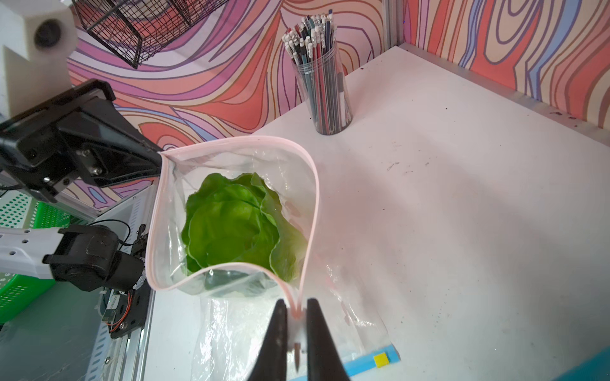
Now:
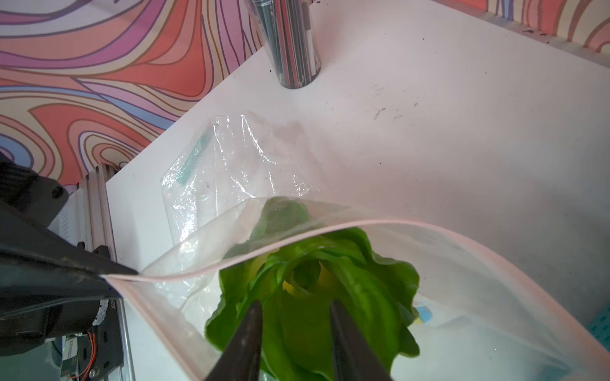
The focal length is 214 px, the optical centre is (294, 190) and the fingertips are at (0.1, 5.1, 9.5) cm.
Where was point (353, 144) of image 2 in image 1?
[363, 188]
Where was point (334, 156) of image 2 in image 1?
[345, 195]
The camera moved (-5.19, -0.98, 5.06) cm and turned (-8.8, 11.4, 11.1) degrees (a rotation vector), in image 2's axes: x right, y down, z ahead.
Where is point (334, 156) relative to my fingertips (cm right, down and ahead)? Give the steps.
In image 1: (345, 195)
Lens distortion: small
Corrected for the turn = (345, 195) rotated by (8.8, -11.4, -11.1) degrees = (299, 157)
Disparity in x = 299 - 334 = -35 px
Pixels from centre = 299 - 294 = 5 px
Depth = (focal length · move right - pixels from centre · move ahead) / disparity = (214 · (-5.19) - 5 · 5.06) / (-35) = (-1110.66 - 25.3) / (-35) = -1135.96 / (-35) = 32.5 cm
Right of the camera ≈ 6.1 cm
Down from the camera ≈ -4.8 cm
Offset = (right, down, depth) - fingertips = (6.1, -4.8, 32.5) - (0.1, 5.1, 9.5) = (6.0, -9.9, 23.0) cm
Is that point where the fingertips would close? no
